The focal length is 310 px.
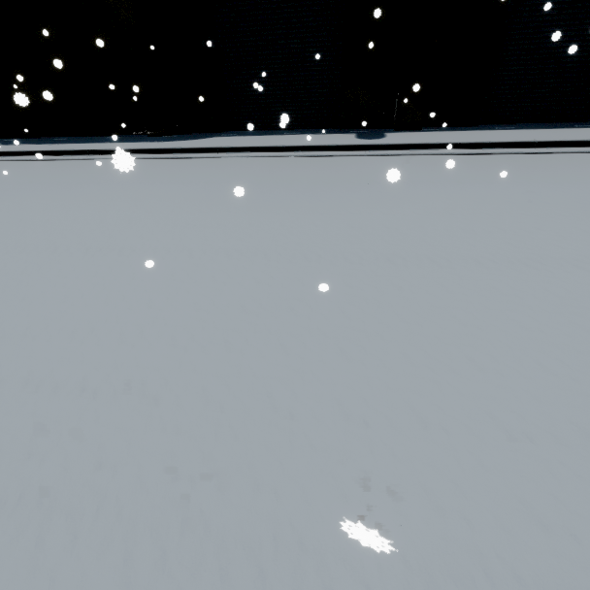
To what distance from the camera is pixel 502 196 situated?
21.4 feet

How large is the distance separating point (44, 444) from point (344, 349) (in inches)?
110

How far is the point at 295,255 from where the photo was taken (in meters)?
4.96

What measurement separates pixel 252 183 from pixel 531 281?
645 cm

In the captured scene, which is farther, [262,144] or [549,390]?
[262,144]

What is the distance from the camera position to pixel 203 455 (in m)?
2.47

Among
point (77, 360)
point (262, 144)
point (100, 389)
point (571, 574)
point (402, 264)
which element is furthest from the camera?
point (262, 144)

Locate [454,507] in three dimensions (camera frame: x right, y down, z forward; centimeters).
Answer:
(109, 144, 207)

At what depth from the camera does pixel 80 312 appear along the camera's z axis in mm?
4075

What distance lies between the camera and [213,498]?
223 centimetres

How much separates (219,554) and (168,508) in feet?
1.60

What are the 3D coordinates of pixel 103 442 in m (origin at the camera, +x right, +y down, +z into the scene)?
(-1.60, 1.23, 2.62)

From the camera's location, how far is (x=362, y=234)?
17.8 ft

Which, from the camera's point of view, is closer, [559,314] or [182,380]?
[182,380]

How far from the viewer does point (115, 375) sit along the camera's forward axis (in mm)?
3194

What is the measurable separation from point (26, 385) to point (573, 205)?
9.00m

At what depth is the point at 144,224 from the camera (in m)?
6.31

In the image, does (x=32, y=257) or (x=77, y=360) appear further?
(x=32, y=257)

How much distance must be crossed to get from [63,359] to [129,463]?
5.45 feet

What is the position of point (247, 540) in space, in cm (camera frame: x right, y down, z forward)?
(-30, 159, 201)

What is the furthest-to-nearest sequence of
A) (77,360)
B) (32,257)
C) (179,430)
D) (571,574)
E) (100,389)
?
(32,257), (77,360), (100,389), (179,430), (571,574)

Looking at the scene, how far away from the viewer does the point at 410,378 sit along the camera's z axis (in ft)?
9.63

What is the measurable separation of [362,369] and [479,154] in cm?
932
